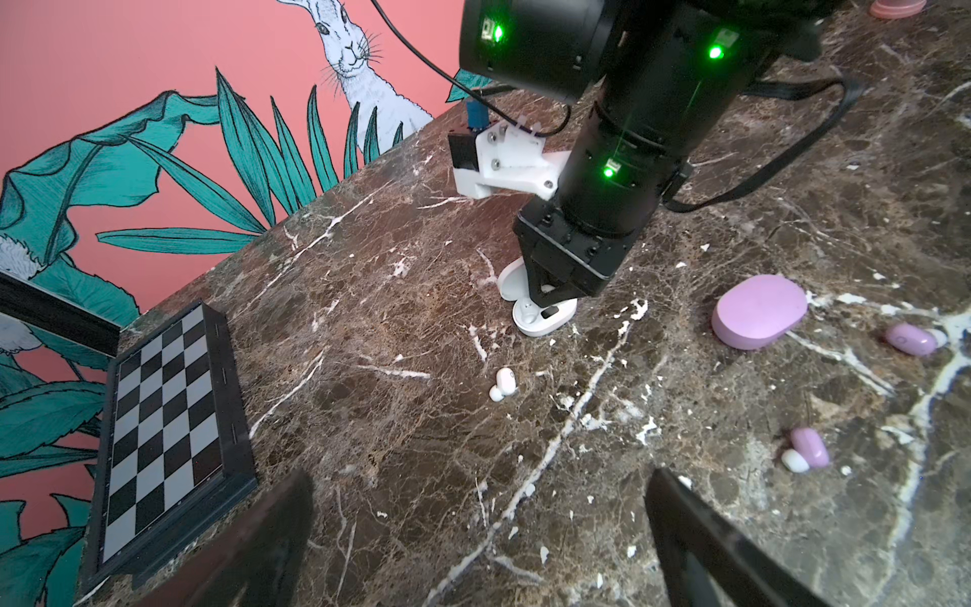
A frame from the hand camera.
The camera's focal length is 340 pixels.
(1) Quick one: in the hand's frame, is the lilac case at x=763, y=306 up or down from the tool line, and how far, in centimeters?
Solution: 3.0 centimeters down
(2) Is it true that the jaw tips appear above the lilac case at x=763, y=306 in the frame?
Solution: no
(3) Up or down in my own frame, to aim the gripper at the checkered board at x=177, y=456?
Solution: down
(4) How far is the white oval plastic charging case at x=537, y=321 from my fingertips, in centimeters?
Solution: 21.5 centimeters
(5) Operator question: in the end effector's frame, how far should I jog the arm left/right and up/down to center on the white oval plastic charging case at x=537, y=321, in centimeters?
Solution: 5.8 centimeters right, 6.8 centimeters down
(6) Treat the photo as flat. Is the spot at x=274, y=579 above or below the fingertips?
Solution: below
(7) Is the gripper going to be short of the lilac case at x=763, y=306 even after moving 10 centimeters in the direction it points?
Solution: yes
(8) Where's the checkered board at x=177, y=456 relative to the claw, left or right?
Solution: left
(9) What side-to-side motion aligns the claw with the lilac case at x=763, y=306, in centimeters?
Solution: 21.0 centimeters right
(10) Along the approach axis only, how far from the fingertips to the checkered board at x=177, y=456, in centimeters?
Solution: 15.9 centimeters
